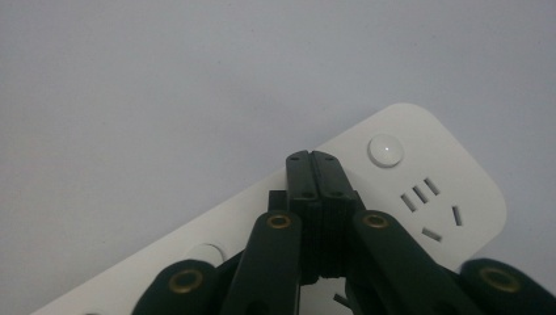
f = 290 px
Which is nearest the camera out of the surface at <232, 122> and the power strip seen at <453, 176>?
Answer: The power strip seen at <453, 176> is closer.
Give the depth of the round button seen at <386, 150> relative to the camera.
Answer: Somewhere near 116 mm.
Need depth of the surface at <133, 272> from the camera.
Answer: Somewhere near 93 mm.
Would you say the surface at <415, 187> is behind the surface at <287, 59>, depth-wise, from the camera's view?
Answer: no
Where along the depth axis is the surface at <276, 197>, counting from the camera?
Answer: Approximately 86 mm.
Distance of the surface at <137, 221> from the lens?
Answer: Looks like 132 mm.
